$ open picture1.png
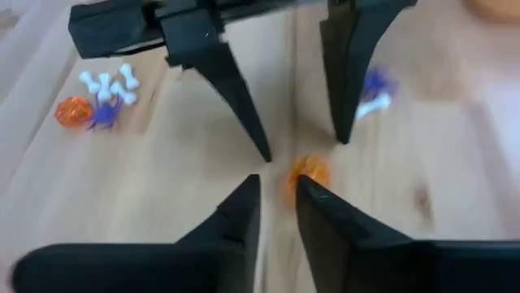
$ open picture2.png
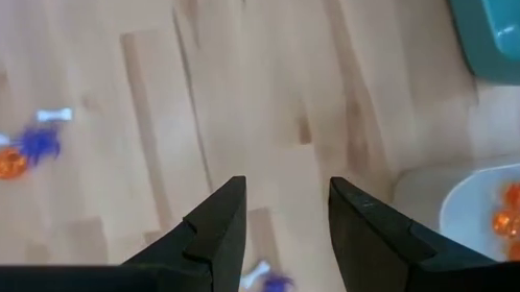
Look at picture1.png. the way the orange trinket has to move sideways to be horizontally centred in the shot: right.
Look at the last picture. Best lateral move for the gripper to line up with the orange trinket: left.
